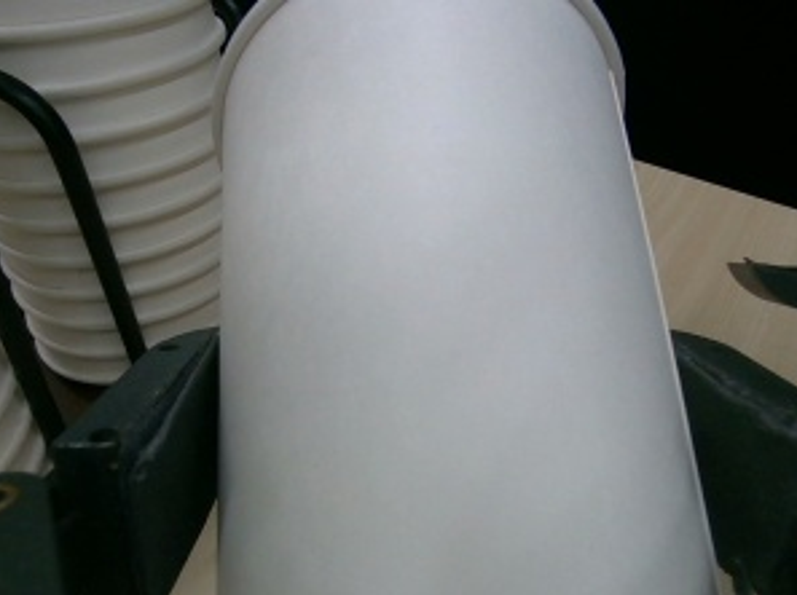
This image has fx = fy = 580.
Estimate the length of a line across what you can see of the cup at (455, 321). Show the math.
Actual size ≈ 6.2 cm
Endpoints: (222, 323), (665, 320)
Size in pixels = √((665 − 222)² + (323 − 320)²) = 443 px
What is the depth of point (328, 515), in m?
0.067
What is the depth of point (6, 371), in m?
0.157
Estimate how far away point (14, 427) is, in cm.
16.0
